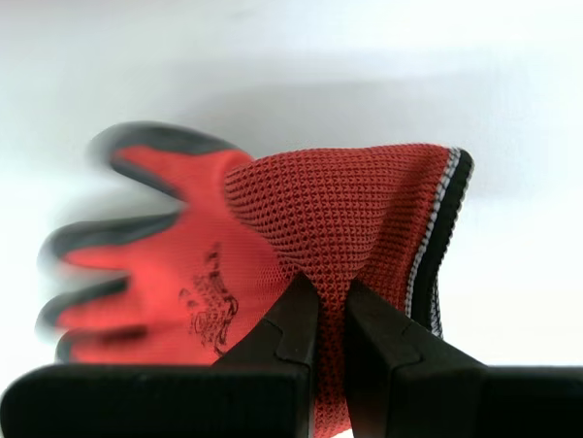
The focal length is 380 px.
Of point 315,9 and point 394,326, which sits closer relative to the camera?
point 394,326

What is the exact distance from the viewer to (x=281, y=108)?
0.678 feet

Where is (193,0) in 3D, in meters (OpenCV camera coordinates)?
(-0.056, -0.125, 0.213)

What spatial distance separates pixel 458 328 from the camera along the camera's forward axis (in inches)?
7.72

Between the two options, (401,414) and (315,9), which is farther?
(315,9)

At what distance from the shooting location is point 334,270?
3.77 inches

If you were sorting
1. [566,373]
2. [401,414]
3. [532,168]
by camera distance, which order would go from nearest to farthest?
1. [566,373]
2. [401,414]
3. [532,168]

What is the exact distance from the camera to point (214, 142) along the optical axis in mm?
207

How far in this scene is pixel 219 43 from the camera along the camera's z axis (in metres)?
0.211

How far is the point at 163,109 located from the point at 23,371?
7.26 inches

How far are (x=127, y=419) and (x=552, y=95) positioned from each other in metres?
0.228

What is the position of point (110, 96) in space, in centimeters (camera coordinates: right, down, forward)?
(-10.6, -7.1, 21.8)

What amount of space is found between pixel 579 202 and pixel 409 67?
0.362ft

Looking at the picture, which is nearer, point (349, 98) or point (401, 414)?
point (401, 414)

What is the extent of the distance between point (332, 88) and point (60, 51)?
16.4 centimetres

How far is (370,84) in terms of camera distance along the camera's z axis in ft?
0.661

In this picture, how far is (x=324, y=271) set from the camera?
0.316 ft

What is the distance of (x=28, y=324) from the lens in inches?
9.03

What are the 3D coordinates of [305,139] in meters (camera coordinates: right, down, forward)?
(0.007, -0.043, 0.205)

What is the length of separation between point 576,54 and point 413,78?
0.080m

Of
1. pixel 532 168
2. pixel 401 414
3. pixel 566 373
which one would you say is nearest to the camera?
pixel 566 373

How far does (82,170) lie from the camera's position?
8.71 inches

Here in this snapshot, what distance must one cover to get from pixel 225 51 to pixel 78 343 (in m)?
0.188
